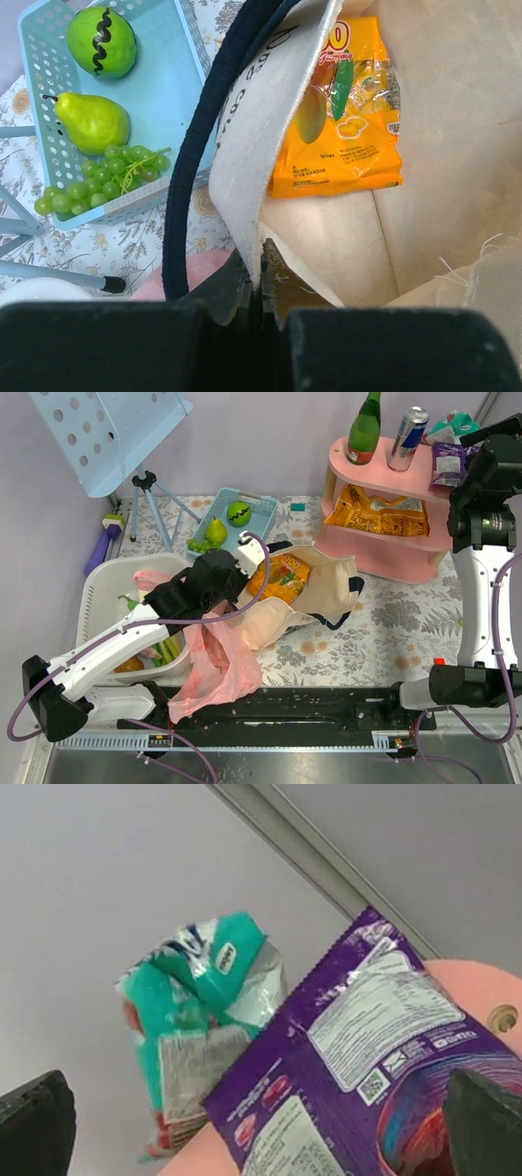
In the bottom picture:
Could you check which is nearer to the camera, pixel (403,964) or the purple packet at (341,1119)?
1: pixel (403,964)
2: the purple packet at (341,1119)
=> 2
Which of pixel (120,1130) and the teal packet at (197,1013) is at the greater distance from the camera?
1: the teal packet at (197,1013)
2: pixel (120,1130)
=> 2
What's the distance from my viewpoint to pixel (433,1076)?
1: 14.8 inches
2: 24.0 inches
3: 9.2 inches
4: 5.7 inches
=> 3
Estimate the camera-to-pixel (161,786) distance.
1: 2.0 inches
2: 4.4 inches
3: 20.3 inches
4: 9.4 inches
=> 3
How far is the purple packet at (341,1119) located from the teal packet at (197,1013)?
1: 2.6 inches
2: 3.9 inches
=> 2
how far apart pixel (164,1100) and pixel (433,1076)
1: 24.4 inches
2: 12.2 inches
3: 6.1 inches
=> 3
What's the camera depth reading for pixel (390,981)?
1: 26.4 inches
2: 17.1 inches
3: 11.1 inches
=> 3
